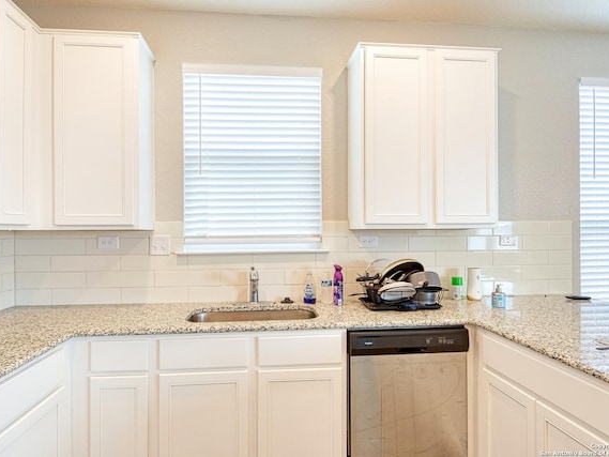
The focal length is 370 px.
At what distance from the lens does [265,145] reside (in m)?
2.42

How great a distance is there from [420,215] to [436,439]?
1.17 m

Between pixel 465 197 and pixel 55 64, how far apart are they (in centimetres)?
240

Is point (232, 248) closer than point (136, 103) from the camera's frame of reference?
No

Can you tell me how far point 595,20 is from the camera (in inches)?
98.9

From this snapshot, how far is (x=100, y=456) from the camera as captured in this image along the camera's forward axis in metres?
1.71

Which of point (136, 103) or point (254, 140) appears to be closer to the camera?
point (136, 103)

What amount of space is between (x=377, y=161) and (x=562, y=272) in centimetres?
158

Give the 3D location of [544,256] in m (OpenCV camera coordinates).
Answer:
(1.65, 0.19, 2.60)

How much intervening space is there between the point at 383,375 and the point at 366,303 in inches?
18.5

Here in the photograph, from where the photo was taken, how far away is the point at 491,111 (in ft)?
7.38

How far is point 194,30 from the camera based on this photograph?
2352mm

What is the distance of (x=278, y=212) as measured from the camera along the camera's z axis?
7.94ft

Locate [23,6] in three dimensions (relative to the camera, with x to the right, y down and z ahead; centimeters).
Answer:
(-172, -135, 224)

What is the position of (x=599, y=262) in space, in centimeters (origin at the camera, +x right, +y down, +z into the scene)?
(208, 24, 268)

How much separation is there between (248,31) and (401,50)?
3.21 ft

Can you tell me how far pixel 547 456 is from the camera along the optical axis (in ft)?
4.65

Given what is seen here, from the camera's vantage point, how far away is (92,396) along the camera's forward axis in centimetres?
171

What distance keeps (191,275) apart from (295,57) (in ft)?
5.14

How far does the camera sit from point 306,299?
229 cm

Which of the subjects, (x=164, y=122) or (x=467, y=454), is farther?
(x=164, y=122)
